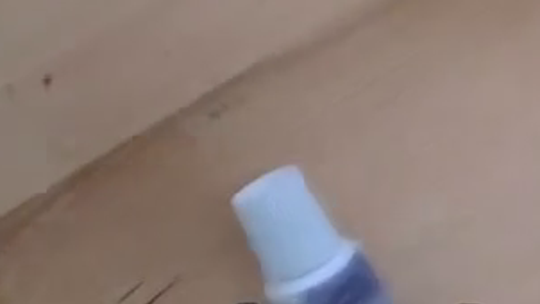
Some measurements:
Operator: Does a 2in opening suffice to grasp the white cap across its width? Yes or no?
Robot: Yes
